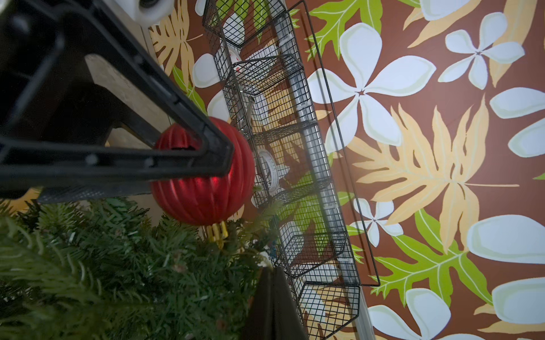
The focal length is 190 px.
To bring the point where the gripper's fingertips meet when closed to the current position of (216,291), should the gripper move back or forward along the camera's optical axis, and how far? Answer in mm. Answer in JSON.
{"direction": "forward", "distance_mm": 26}

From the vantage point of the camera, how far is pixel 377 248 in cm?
41.1

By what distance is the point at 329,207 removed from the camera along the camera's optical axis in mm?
406

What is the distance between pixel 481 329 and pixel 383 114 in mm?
417

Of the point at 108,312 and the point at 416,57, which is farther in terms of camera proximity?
the point at 416,57

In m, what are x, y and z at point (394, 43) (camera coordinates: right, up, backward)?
(0.221, 0.211, -0.342)

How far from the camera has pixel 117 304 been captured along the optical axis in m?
0.110

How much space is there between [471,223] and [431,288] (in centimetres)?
14.2

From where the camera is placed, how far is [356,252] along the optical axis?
0.432 meters

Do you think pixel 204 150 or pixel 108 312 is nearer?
pixel 204 150

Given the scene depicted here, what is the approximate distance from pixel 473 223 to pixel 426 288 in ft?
0.492

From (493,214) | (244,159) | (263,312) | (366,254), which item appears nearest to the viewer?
(263,312)

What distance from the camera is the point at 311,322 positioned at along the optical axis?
1.694 feet

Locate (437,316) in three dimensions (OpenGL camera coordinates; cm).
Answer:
(33.5, -27.7, -38.4)

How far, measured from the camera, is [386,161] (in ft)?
1.238

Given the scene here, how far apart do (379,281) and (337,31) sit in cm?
49.8

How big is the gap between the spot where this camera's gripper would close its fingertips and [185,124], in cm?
7.8

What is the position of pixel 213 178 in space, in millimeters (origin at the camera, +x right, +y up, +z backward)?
(-27, -4, -88)

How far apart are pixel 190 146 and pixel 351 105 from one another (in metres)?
0.380

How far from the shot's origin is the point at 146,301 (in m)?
0.130

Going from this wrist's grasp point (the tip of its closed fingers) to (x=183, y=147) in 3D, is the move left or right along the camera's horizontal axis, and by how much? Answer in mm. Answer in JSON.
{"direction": "left", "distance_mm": 39}

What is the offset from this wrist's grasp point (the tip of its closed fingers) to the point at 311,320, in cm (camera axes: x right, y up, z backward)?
(10.7, -32.9, -42.0)

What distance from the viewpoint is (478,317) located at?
14.02 inches

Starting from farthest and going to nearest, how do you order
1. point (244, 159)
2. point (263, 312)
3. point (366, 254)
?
point (366, 254), point (244, 159), point (263, 312)

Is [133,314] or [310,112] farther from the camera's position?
[310,112]

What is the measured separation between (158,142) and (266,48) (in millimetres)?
434

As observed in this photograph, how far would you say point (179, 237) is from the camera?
0.404ft
